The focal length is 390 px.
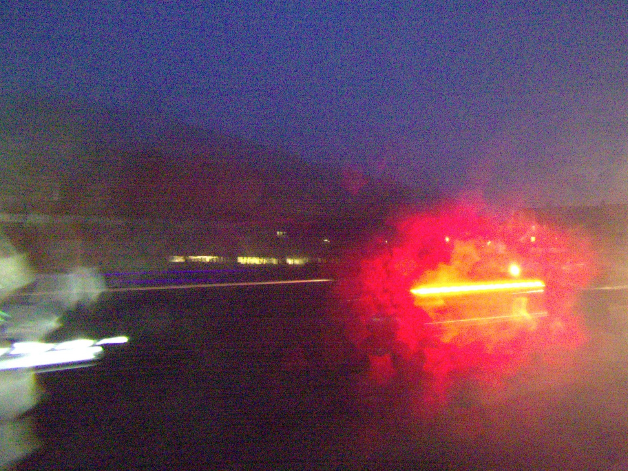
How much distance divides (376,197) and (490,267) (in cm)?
2613

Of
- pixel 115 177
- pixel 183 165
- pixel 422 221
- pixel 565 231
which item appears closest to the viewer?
pixel 422 221

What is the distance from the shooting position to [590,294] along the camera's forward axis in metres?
10.2

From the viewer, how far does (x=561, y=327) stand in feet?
14.1

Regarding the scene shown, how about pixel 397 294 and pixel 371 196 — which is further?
pixel 371 196

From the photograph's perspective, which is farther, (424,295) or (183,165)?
(183,165)

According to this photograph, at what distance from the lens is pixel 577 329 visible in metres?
4.37

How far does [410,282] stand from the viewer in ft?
9.81

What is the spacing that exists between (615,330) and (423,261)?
5304 millimetres

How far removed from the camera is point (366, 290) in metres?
2.60

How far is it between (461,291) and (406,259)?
52 centimetres

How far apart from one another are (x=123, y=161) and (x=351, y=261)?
2258 centimetres

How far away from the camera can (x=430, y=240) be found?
3.26 meters

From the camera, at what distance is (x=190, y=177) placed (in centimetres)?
2342

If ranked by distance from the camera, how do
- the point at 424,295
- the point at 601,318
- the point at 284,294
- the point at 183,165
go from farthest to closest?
the point at 183,165 > the point at 601,318 > the point at 424,295 > the point at 284,294

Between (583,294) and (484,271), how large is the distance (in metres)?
9.01

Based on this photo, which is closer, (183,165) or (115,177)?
(115,177)

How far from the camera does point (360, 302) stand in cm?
256

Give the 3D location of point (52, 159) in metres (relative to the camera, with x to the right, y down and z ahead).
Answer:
(-19.56, -5.47, 30.51)

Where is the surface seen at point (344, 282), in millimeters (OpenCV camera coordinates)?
(209, 299, 2558)

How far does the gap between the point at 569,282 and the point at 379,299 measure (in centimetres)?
1050

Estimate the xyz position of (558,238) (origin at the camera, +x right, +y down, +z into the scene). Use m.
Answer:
(27.86, 0.33, 42.16)

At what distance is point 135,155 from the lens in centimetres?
2239
